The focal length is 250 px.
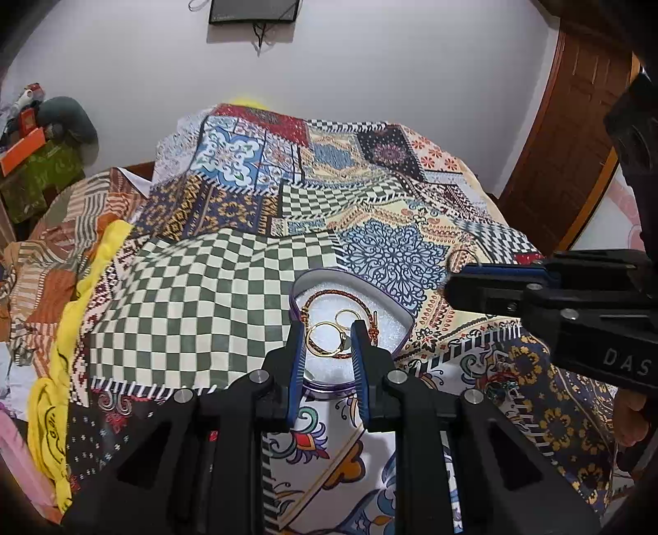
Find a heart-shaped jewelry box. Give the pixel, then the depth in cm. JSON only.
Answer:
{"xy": [390, 330], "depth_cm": 18.6}

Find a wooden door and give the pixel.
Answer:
[567,135]

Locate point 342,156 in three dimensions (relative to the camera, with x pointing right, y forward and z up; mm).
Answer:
(30, 576, 265)

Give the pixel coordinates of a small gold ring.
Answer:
[344, 316]

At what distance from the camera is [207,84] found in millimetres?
876

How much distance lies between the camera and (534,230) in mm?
1431

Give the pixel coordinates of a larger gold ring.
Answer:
(318, 326)

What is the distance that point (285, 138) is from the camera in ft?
1.672

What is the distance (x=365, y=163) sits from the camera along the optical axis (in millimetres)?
573

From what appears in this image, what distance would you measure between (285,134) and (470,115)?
1.482 m

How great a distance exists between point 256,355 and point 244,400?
124 mm

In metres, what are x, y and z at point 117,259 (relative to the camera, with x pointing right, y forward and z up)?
(-0.286, 0.251, 0.008)

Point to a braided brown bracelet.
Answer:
[329,293]

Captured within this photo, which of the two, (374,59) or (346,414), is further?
(374,59)

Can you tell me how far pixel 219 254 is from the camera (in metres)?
0.236

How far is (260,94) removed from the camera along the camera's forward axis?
1003 mm

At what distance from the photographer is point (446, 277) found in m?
0.239

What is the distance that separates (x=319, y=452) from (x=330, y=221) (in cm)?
26.8

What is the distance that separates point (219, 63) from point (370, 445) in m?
1.379

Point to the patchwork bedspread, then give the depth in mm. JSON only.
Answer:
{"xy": [213, 296], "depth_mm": 198}

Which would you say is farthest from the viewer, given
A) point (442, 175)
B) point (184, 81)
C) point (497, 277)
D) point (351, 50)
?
point (351, 50)

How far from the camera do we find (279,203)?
0.381 meters

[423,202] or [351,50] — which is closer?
[423,202]
